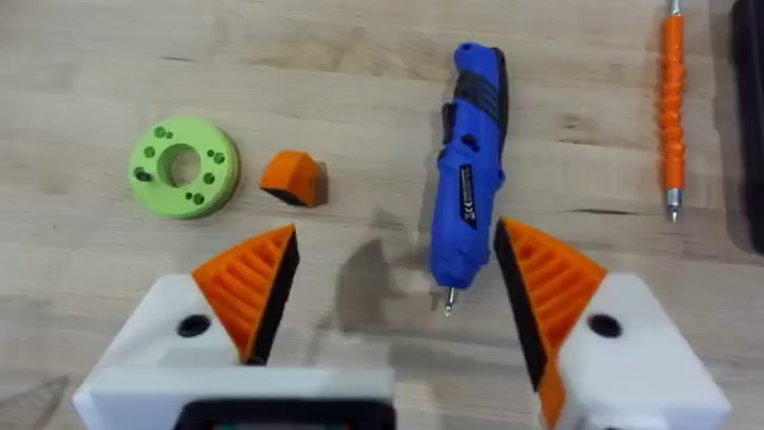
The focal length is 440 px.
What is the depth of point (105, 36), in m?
0.41
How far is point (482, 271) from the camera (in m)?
0.38
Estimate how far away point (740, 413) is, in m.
0.35
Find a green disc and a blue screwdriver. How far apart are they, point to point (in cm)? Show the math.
Green disc: at (182, 135), depth: about 37.6 cm
Blue screwdriver: at (475, 112), depth: about 35.5 cm
Difference in the image plane: about 24.9 cm
Depth difference = 37.6 - 35.5 = 2.1 cm
Total distance = sqrt(difference in the image plane^2 + depth difference^2) = sqrt(24.9^2 + 2.1^2) = 25.0 cm
